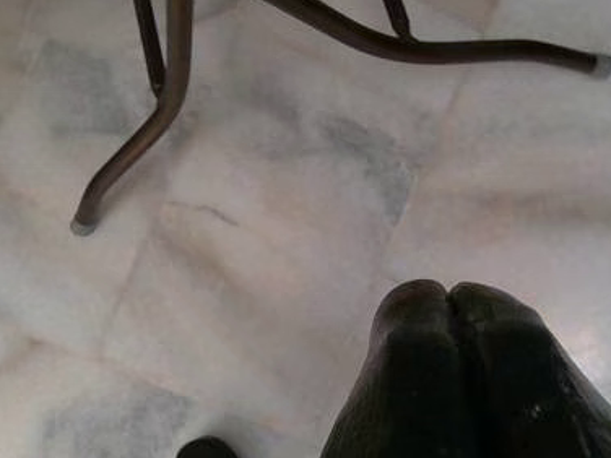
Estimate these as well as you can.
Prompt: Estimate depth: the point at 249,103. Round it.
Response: It's roughly 80 centimeters from the lens.

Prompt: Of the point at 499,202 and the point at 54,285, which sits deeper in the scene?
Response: It would be the point at 54,285.

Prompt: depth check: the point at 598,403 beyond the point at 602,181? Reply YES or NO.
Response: NO

